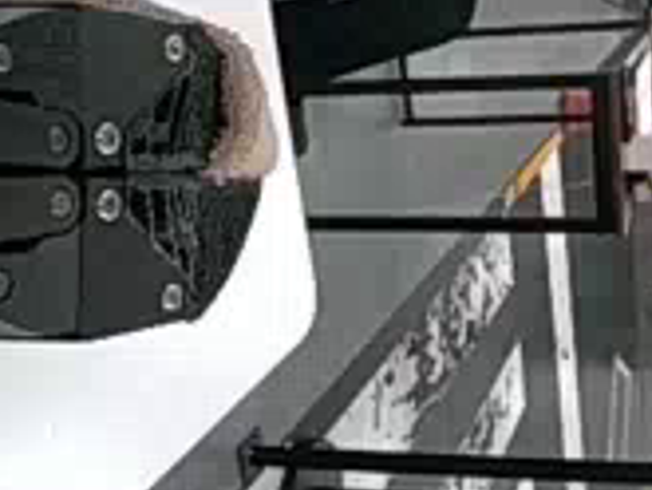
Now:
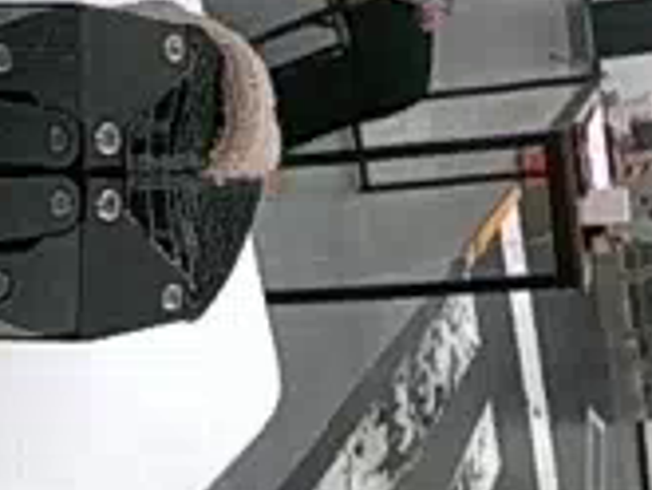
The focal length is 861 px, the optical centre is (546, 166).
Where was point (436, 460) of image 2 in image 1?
[463, 394]
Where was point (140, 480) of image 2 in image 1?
[174, 385]
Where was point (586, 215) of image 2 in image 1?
[629, 161]
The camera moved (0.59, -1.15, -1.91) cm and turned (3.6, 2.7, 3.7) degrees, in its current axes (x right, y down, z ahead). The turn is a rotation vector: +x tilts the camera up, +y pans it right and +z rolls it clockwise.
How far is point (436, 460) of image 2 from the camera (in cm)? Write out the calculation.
Match in image 1: (463, 394)
Lens distortion: small
Without the rotation = (463, 394) rotated by (-3.6, -2.7, -3.7) degrees = (437, 461)
Parallax in x = 437 - 436 = 1 px, too small to triangulate
Estimated depth: about 365.6 cm
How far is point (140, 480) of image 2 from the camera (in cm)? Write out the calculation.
Match in image 1: (174, 385)
Lens distortion: small
Without the rotation = (174, 385) rotated by (-3.6, -2.7, -3.7) degrees = (134, 475)
Parallax in x = 134 - 140 = -6 px, too small to triangulate
Estimated depth: about 58.0 cm
